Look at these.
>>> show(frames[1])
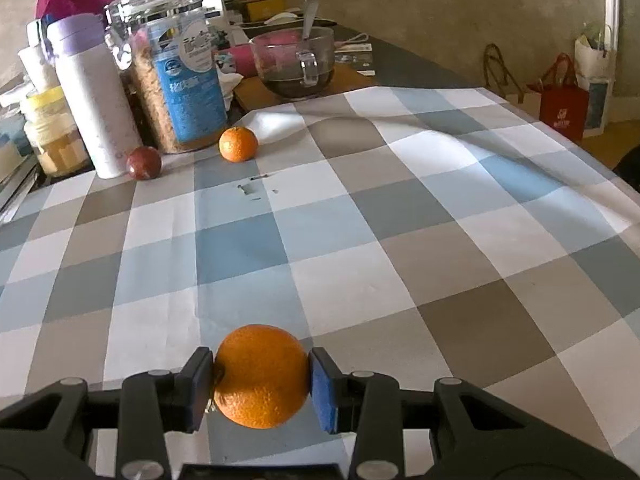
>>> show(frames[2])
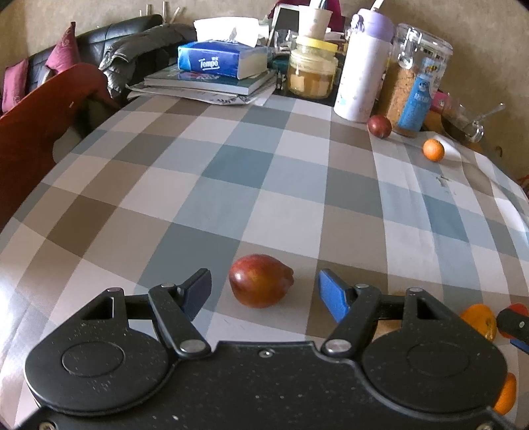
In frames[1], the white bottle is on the left.
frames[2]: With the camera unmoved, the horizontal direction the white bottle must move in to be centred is left.
